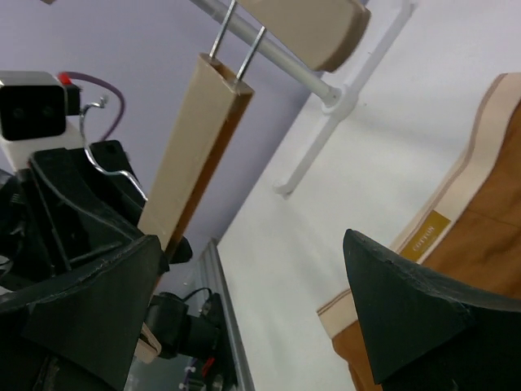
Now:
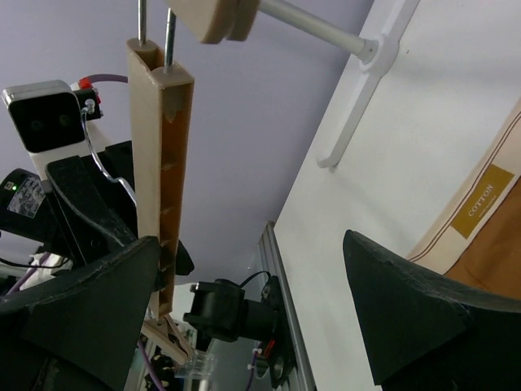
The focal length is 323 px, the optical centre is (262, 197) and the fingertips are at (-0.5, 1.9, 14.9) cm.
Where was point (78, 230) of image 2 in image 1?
[58, 221]
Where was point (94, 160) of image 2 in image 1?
[85, 153]
